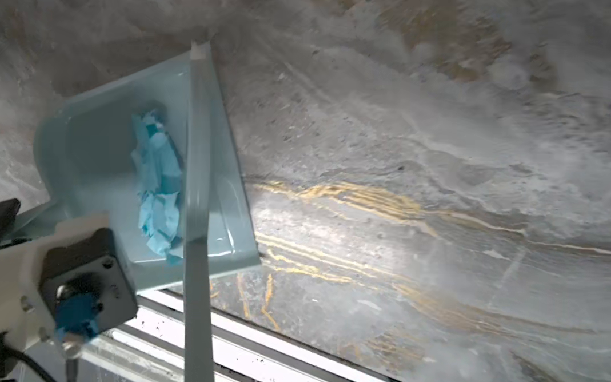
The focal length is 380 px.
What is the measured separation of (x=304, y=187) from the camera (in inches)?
9.37

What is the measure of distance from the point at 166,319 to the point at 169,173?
112mm

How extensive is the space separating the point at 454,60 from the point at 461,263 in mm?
103

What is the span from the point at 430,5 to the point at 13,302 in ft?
0.74

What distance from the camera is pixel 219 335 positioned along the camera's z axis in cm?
27.2

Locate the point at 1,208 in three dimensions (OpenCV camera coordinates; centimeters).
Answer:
(-18.1, 0.9, 19.2)

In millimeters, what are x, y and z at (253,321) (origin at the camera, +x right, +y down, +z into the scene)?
(-38, 86, 265)

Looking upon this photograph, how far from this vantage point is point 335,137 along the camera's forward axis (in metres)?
0.23

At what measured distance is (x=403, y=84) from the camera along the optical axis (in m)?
0.22

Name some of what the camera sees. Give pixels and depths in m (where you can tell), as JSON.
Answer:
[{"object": "brush", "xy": [196, 235]}, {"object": "pan", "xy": [98, 164], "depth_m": 0.224}]

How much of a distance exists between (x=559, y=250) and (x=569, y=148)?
0.164ft

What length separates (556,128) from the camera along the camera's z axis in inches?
8.87

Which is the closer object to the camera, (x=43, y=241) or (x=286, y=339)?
(x=43, y=241)

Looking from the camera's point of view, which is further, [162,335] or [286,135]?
[162,335]

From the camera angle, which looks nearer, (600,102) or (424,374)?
(600,102)

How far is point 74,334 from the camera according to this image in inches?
4.52

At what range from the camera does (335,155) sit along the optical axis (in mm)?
233

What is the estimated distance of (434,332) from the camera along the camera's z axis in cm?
25.8
